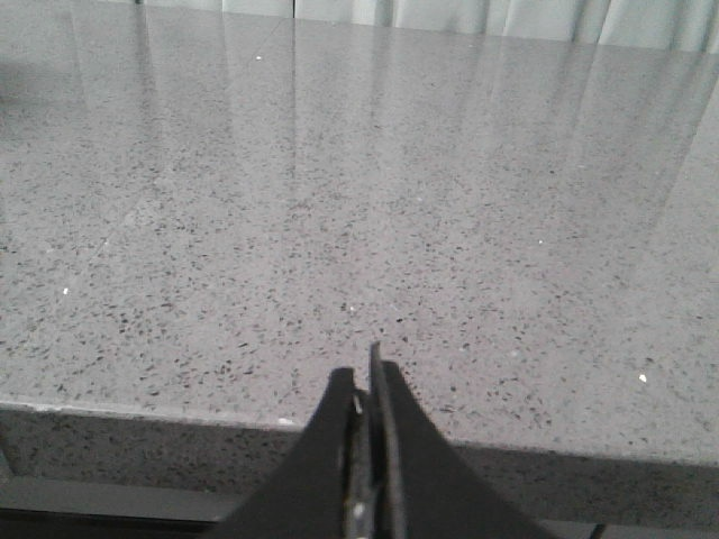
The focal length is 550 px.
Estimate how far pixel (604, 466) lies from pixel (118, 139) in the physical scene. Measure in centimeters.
Just about 32.2 centimeters.

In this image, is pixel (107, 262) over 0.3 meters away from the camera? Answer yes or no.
No

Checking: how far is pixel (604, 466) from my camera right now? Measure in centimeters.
Pixel (604, 466) sits about 18.3 centimeters away.

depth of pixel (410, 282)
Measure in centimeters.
24.9 centimeters or so.

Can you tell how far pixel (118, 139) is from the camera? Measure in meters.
Roughly 0.354 meters from the viewpoint.

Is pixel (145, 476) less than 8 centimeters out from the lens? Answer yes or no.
No

